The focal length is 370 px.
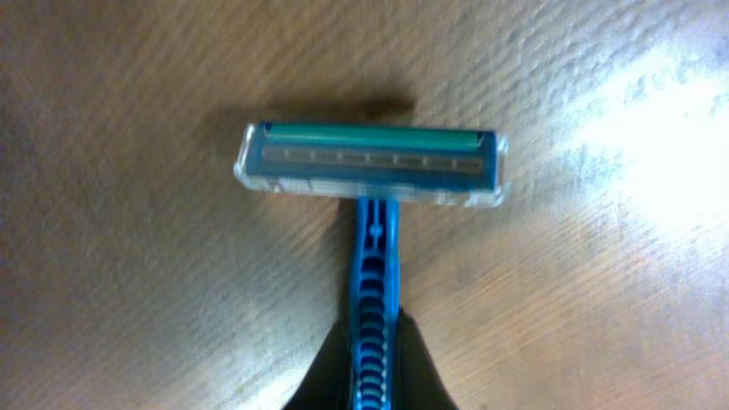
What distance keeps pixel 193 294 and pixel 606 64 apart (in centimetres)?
10.5

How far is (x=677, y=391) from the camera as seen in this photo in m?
0.12

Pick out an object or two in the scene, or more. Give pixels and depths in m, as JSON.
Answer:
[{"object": "blue razor", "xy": [370, 165], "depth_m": 0.064}]

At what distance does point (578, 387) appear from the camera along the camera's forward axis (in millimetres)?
114

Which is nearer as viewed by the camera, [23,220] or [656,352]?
[23,220]

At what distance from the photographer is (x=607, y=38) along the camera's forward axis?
0.07 m

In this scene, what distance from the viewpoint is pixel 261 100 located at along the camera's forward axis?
72 mm

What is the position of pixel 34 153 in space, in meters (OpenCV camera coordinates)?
(-0.068, -0.010, 0.076)

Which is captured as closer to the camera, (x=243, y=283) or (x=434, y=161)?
(x=434, y=161)

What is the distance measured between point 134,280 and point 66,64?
0.167 feet

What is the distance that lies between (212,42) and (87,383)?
0.11m

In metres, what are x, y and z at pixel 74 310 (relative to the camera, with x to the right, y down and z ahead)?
(-0.075, 0.028, 0.096)

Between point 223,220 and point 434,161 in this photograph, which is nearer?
point 434,161

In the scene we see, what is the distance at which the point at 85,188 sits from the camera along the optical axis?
0.08 meters

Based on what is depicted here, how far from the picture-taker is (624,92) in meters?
0.07

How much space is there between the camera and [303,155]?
66 mm

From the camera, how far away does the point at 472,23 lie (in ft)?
0.22

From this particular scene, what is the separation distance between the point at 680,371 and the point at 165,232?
0.15 metres
